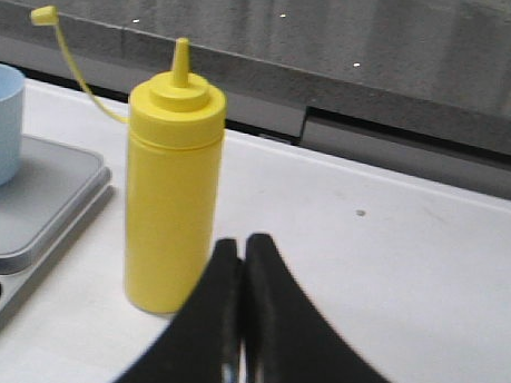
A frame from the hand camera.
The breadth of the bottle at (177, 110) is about 5.8 centimeters.
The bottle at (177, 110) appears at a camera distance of 33.0 centimeters.
